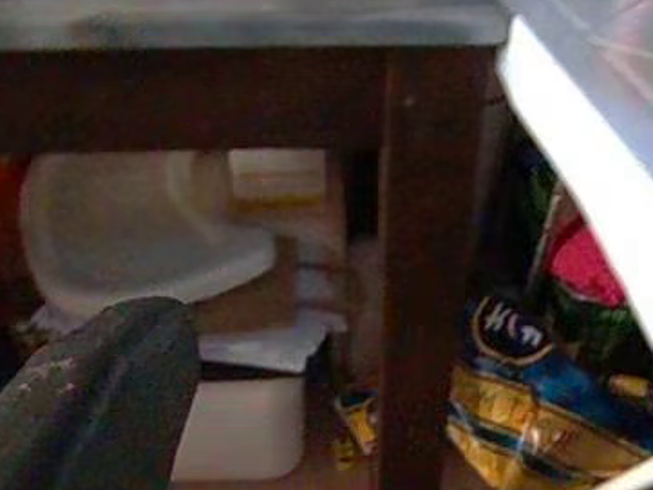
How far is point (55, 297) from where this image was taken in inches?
35.75

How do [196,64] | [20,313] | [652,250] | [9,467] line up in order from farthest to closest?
1. [20,313]
2. [196,64]
3. [652,250]
4. [9,467]

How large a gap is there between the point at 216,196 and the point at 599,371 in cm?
56.4

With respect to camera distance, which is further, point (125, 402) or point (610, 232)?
point (610, 232)

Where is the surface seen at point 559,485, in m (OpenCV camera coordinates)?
(0.260, 0.267, 0.793)

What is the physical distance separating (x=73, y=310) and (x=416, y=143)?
0.56 meters

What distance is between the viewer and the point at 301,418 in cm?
97.5

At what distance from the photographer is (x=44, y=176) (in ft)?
3.64

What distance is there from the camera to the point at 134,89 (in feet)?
1.57

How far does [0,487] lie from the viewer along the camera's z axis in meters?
0.06

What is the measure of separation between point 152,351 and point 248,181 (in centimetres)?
96.9

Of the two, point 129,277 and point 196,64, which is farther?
point 129,277

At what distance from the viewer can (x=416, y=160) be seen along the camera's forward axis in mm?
497

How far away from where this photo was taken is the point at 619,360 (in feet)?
3.11

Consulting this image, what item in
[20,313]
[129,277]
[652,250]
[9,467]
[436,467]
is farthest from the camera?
[20,313]

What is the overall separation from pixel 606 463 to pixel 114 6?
64.9cm

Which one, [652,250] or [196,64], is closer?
[652,250]

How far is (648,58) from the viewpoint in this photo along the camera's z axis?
35.9 centimetres

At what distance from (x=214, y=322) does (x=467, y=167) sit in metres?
0.48

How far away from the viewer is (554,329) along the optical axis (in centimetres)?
97.7

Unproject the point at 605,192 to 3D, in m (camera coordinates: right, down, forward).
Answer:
(0.113, -0.021, 0.293)

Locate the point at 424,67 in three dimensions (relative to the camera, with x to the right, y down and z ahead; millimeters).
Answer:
(61, -107, 456)

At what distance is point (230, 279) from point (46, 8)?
52.5 cm
